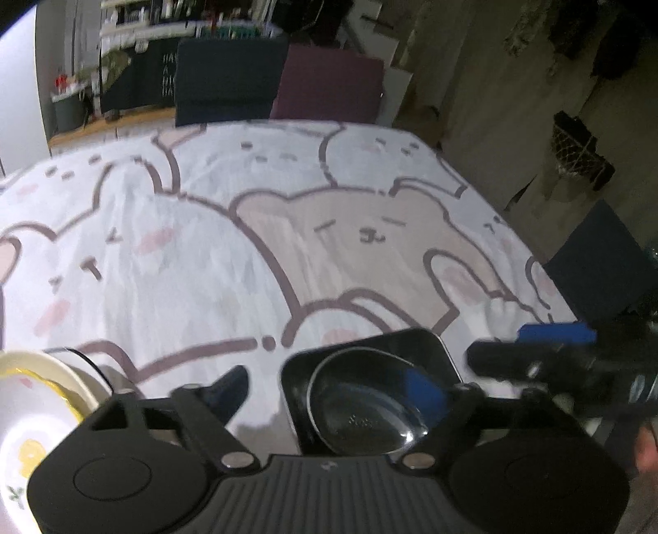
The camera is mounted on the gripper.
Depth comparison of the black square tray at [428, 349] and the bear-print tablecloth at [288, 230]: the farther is the bear-print tablecloth.
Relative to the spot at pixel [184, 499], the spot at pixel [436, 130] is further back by 2.500 m.
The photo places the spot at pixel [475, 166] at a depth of 2.439 m.
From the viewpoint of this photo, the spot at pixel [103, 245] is 0.274 m away.
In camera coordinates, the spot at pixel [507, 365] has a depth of 0.131 m.
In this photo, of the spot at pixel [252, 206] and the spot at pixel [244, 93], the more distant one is the spot at pixel [244, 93].
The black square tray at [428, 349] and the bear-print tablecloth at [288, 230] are 0.210 m apart.
